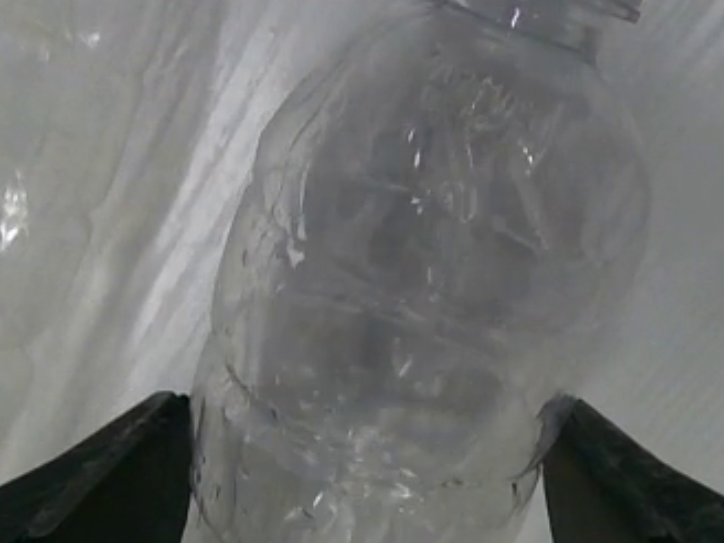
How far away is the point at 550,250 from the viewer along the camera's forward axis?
147mm

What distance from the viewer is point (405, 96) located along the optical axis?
0.460 ft

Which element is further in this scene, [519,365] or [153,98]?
[153,98]

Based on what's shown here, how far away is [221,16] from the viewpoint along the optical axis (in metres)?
0.165

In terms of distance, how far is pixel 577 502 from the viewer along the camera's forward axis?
0.404 ft

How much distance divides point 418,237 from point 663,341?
0.226 ft

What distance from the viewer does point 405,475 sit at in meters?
0.146

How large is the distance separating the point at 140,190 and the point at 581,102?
0.088 meters

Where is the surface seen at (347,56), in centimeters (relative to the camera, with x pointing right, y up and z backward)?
(-0.2, 3.8, -15.6)

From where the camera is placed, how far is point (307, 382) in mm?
145

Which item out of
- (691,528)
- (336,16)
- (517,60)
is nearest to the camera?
(691,528)

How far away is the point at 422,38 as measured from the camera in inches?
5.54

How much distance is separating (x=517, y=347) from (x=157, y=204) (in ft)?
0.258

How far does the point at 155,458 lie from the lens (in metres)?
0.124

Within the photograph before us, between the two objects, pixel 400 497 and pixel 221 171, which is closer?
pixel 400 497

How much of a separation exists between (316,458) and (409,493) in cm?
1.7

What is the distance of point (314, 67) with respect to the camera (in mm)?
167

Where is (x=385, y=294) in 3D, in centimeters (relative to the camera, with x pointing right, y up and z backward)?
(0.4, -0.4, -14.2)

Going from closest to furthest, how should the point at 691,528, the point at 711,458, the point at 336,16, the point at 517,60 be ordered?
the point at 691,528 → the point at 517,60 → the point at 336,16 → the point at 711,458

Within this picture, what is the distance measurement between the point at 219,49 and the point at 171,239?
0.039 meters

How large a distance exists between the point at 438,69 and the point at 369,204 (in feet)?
0.079

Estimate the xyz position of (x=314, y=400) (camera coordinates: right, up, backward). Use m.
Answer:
(-0.008, -0.022, -0.145)

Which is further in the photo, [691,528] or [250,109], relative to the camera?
[250,109]
